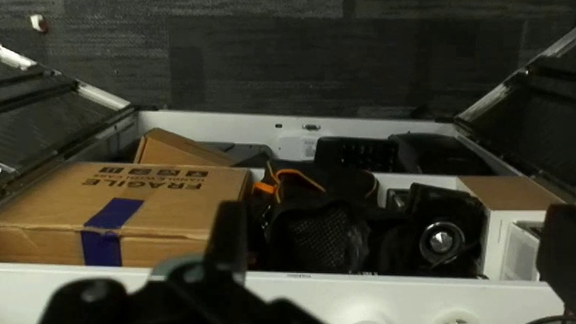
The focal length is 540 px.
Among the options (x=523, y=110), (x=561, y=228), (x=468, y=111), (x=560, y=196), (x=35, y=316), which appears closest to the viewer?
(x=561, y=228)

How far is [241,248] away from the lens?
0.135 metres

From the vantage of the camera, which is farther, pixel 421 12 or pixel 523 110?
pixel 421 12

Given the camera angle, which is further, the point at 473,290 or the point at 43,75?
the point at 43,75

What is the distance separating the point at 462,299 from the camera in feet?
1.914

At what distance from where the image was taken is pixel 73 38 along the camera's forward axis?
58.63 inches

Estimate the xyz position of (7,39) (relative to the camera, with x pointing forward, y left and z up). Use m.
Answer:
(1.491, 0.753, 0.327)

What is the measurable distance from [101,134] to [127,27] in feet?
1.547

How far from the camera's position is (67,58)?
1.503m

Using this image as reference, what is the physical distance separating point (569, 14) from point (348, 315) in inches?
48.25

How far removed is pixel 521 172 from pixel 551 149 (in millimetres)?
64

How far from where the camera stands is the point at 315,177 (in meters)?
0.893

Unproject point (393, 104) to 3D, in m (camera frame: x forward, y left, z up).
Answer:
(1.518, -0.292, 0.159)

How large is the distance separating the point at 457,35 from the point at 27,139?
3.569 ft

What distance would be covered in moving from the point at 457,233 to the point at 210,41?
3.020 ft

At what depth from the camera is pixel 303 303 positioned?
23.21 inches

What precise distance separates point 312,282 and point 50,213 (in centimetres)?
36.9

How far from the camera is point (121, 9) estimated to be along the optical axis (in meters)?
1.469

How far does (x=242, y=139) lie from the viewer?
1.429 metres

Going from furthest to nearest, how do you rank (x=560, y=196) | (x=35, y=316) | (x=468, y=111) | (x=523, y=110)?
1. (x=468, y=111)
2. (x=523, y=110)
3. (x=560, y=196)
4. (x=35, y=316)

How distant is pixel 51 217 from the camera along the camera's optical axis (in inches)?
27.85

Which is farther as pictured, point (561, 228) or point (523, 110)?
point (523, 110)

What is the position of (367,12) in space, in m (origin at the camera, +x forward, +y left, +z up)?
(1.461, -0.210, 0.394)
